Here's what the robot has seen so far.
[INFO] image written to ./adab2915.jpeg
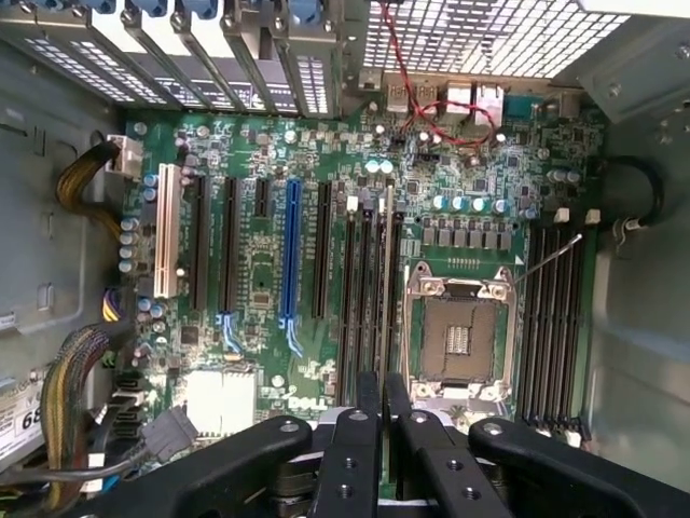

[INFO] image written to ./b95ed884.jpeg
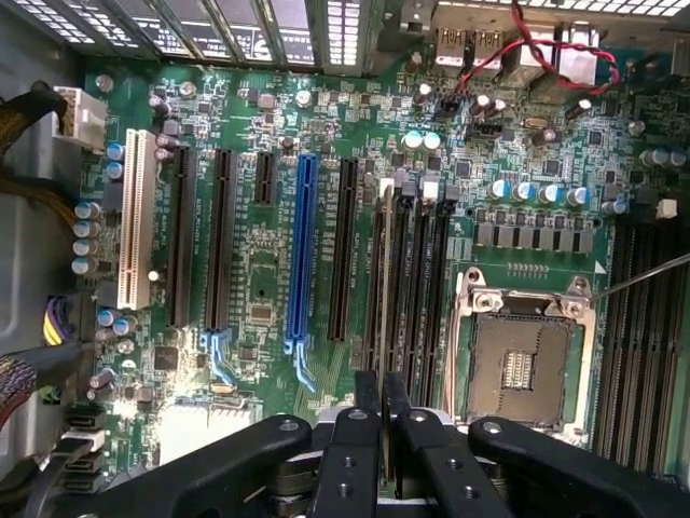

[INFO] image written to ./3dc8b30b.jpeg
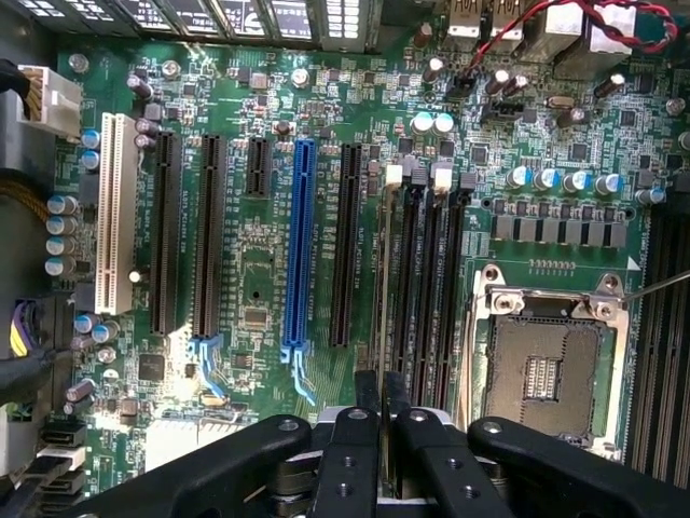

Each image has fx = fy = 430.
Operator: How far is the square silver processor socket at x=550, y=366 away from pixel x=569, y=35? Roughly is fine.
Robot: Roughly 6 in.
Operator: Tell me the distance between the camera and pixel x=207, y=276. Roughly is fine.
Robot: Depth: 7 in.
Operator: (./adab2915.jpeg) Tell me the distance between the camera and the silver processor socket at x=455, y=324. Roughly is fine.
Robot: 11 in from the camera.
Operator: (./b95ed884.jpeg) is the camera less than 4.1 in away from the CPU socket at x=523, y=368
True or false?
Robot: false
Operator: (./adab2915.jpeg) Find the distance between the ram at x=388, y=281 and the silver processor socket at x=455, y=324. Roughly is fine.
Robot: Approximately 2 in.
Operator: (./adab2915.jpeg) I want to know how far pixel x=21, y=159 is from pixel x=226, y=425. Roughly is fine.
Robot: It's about 8 in.
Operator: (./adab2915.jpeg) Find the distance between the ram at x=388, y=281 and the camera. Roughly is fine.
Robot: Maybe 11 in.
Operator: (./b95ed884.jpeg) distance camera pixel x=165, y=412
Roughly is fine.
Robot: The depth is 8 in.
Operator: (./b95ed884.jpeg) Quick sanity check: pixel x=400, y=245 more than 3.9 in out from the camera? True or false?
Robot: true
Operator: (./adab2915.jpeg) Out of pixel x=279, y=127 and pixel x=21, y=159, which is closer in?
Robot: Pretty sure it's pixel x=21, y=159.
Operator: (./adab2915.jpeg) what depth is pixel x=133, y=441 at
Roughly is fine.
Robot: 11 in from the camera.
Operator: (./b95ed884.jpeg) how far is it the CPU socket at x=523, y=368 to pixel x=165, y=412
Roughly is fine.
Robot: That's roughly 7 in.
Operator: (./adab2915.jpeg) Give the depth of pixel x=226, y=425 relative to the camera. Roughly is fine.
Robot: Maybe 11 in.
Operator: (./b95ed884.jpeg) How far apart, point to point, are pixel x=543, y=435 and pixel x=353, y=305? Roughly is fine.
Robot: I'd say 5 in.
